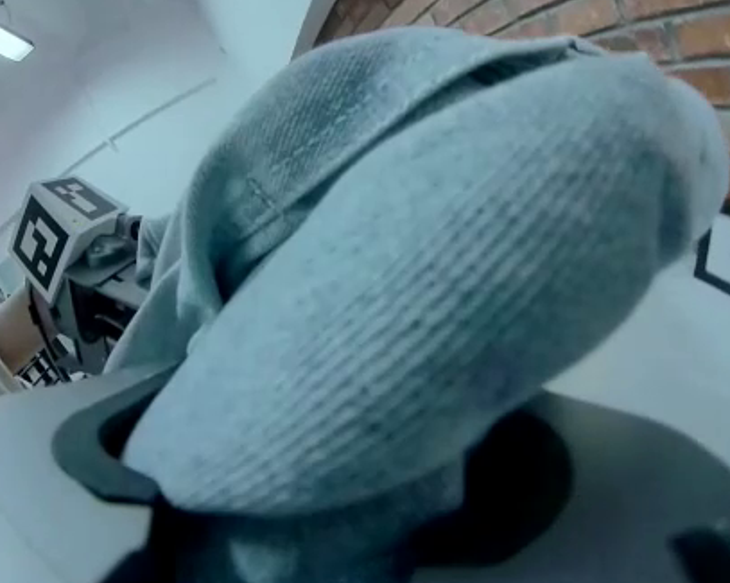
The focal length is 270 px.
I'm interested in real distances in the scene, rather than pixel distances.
| Euclidean distance the spot at pixel (133, 13) to the spot at pixel (137, 201) | 1.93 m |
| the spot at pixel (173, 192) depth value | 2.02 m |
| the spot at pixel (203, 60) distance from viewpoint | 1.60 m |
| the spot at pixel (78, 149) observed depth | 1.42 m |
| the spot at pixel (207, 31) depth | 1.48 m |
